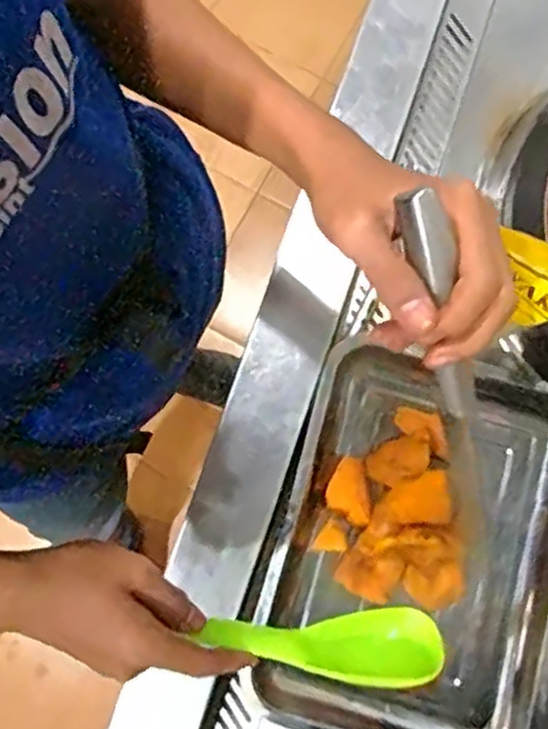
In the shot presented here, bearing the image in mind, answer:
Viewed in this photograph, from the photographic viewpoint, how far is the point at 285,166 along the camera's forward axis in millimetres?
405

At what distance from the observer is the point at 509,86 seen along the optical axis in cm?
72.7

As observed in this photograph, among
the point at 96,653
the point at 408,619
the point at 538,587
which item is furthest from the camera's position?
the point at 538,587

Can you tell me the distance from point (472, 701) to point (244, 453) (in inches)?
11.67

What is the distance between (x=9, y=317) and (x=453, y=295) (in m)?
0.342

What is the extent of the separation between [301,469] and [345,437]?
55 millimetres

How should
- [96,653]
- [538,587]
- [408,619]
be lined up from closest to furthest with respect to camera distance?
[96,653], [408,619], [538,587]

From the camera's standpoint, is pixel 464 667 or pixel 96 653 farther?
pixel 464 667

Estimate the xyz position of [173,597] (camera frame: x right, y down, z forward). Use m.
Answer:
(-0.067, 0.155, 0.488)

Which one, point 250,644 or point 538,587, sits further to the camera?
point 538,587

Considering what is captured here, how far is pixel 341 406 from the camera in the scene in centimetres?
69.2

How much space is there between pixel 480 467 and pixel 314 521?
0.169 m

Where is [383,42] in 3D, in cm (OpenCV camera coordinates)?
(11.1, -32.5, 69.4)

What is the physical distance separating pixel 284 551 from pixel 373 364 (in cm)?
19.2

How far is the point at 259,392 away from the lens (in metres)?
0.676

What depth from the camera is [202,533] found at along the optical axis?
0.664 meters

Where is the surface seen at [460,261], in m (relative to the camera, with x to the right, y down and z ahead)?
(0.087, -0.049, 0.329)

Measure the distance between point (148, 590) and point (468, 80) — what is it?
59.4cm

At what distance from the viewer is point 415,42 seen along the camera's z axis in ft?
2.263

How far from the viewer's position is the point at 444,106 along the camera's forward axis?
0.728 metres

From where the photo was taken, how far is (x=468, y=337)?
34.2cm

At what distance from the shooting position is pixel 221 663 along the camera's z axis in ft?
1.603

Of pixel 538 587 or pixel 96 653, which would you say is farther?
pixel 538 587
